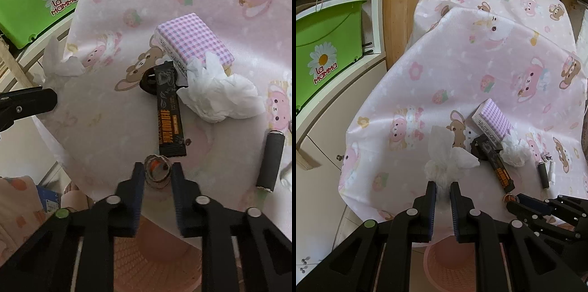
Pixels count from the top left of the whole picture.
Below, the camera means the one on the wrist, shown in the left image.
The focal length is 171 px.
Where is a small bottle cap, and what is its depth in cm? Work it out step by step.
Pixel: (156, 170)
Opposite edges: (156, 189), (157, 155)
Size in pixels = sqrt((157 - 156)**2 + (189 - 155)**2) = 34 px
Actual size ~ 2.7 cm
Depth = focal length * actual size / size in pixels = 171 * 2.7 / 34 = 13.6 cm
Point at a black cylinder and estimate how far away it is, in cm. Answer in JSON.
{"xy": [271, 159], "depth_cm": 10.9}
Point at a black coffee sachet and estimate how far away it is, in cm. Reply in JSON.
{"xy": [170, 125], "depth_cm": 14.3}
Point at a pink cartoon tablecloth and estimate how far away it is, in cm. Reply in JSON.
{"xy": [269, 6], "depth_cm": 11.1}
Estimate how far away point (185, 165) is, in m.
0.132
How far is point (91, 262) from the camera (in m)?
0.041
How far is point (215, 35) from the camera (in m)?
0.157
